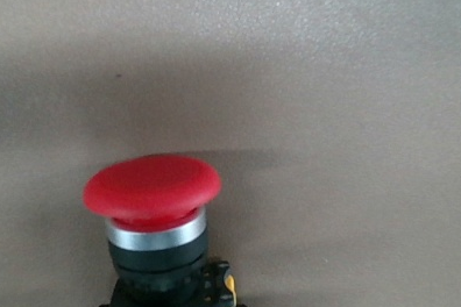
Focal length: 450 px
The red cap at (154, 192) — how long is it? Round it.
A ruler laid along the red cap at (154, 192) would read about 4 centimeters.
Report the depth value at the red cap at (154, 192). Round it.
In this image, the depth of the red cap at (154, 192) is roughly 12 centimeters.
